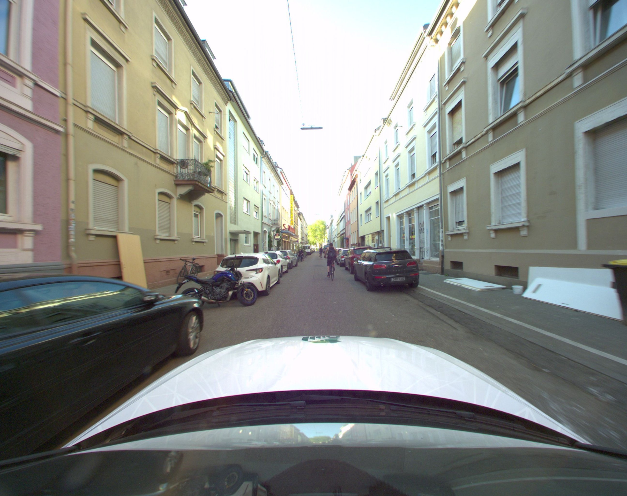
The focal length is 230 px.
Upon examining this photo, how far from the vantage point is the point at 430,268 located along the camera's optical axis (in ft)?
39.1

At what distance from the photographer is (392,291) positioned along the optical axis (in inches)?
320

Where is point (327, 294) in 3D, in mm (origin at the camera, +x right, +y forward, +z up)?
(322, 7609, -1544)

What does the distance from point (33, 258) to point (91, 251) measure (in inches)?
51.8

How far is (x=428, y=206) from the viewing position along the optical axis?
41.5ft

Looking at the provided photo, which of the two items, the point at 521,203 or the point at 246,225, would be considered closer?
the point at 521,203

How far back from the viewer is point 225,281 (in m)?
6.41

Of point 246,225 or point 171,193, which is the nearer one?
point 171,193

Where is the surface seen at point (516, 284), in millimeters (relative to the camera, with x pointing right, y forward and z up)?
(5521, 6517, -1034)

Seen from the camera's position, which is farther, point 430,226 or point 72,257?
point 430,226

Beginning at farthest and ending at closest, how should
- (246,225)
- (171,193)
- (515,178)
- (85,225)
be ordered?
(246,225)
(171,193)
(515,178)
(85,225)

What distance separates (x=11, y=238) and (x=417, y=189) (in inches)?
596

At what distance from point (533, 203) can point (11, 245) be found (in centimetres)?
1206

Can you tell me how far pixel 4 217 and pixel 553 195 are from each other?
12110 mm

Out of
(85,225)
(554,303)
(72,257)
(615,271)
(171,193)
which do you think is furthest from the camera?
(171,193)

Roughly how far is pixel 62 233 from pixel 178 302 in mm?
4908

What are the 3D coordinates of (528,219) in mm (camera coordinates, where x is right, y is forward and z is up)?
(5721, 6378, 736)

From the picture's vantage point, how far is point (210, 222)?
13459 mm

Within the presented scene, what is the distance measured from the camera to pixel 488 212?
7.89 metres

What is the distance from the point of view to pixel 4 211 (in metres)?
4.98

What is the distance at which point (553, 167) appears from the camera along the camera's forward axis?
570 cm

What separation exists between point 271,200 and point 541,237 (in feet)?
91.9

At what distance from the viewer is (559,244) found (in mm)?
5594
